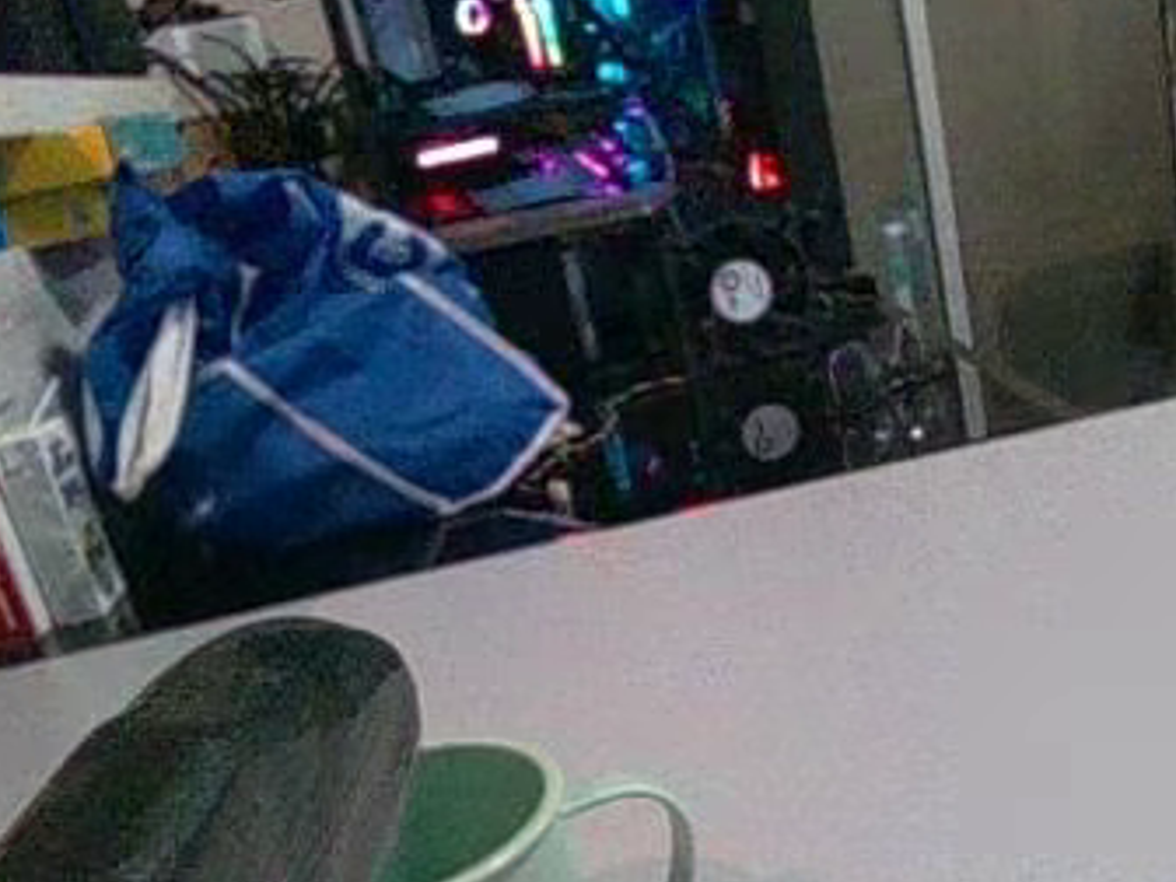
### The blue bag — depth? In mm, please. Tell me briefly.
Around 827 millimeters.

### I'm wondering whether the blue bag is less wide than 140 millimeters.
No

